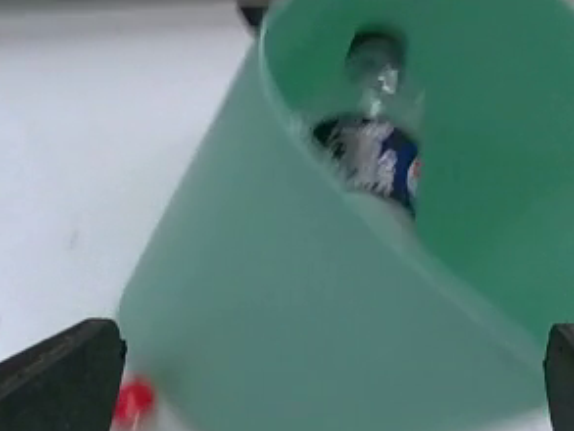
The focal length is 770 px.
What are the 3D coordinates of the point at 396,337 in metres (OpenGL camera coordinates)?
(0.041, -0.045, -0.281)

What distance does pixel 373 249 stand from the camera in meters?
0.260

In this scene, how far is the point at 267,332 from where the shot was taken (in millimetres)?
327

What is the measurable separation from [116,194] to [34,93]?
0.086 m

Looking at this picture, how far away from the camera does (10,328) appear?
44.1cm

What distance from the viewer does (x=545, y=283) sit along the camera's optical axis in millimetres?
433

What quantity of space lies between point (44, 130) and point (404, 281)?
12.85 inches

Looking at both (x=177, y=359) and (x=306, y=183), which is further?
(x=177, y=359)

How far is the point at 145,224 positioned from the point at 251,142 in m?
0.242

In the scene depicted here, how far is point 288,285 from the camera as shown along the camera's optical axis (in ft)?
0.981

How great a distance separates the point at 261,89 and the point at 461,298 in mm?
100

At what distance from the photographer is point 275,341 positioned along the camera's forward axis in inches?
12.90

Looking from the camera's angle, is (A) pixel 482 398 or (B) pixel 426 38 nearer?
(A) pixel 482 398

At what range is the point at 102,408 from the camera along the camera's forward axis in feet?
0.474

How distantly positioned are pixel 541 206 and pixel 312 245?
8.76 inches

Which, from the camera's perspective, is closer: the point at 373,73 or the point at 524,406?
the point at 524,406

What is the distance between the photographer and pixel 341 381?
32.0cm

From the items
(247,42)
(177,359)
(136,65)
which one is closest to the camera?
(177,359)

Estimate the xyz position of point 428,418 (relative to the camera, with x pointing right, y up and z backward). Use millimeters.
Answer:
(60, -86, -318)

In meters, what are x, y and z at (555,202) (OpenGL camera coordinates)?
(0.158, 0.007, -0.441)

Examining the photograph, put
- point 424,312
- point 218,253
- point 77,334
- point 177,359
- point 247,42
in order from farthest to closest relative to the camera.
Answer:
point 247,42 > point 177,359 > point 218,253 > point 424,312 > point 77,334

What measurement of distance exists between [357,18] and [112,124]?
211 millimetres

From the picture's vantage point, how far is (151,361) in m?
0.426
